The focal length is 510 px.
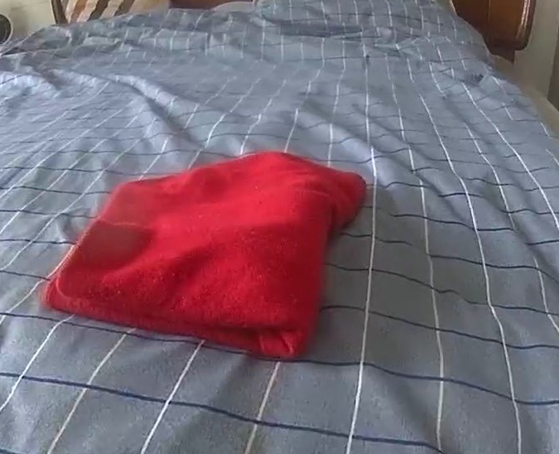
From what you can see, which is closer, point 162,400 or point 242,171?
point 162,400

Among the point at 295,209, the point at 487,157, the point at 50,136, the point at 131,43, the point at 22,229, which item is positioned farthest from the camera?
the point at 131,43

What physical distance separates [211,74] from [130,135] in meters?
0.386

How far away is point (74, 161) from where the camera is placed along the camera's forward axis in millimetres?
587

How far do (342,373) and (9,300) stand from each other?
25.1 cm

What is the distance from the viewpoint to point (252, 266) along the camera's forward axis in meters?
0.306

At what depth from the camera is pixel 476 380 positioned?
0.285 meters

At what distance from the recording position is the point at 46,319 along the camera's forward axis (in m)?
0.319

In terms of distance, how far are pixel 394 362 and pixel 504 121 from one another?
1.956 feet

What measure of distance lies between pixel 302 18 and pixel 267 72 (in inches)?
21.60

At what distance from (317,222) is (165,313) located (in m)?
0.125

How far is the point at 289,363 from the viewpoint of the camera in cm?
28.8

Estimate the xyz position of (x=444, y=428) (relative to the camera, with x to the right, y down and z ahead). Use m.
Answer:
(0.092, 0.104, 0.250)

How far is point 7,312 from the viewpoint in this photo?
0.330 meters

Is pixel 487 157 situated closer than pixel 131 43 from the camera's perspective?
Yes

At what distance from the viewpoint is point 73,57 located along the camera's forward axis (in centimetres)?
121.2

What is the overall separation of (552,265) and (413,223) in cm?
13.3

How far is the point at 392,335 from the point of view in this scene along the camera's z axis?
314mm

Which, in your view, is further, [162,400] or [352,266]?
[352,266]

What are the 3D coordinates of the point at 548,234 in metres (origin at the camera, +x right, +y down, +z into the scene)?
(0.258, -0.009, 0.446)

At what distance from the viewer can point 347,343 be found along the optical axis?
30.4 cm

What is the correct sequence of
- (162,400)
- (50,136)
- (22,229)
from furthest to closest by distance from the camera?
(50,136), (22,229), (162,400)

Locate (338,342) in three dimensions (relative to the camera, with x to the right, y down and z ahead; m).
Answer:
(0.036, 0.070, 0.305)
